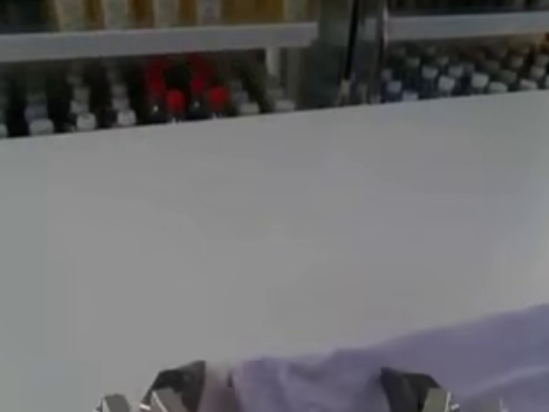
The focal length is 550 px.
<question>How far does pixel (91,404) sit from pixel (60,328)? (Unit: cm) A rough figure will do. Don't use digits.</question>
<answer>five centimetres</answer>
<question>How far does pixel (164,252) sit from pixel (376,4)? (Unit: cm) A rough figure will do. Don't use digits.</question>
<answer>sixty-nine centimetres</answer>
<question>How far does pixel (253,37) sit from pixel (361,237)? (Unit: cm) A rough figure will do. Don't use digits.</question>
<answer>sixty-nine centimetres</answer>
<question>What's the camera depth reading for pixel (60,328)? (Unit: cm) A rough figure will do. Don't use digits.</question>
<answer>twenty-four centimetres</answer>
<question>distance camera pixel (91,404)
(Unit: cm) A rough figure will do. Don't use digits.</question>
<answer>twenty-one centimetres</answer>
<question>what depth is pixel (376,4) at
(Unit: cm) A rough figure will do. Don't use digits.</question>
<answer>eighty-six centimetres</answer>
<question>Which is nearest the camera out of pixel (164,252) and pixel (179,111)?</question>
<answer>pixel (164,252)</answer>
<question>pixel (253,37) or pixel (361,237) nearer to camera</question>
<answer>pixel (361,237)</answer>
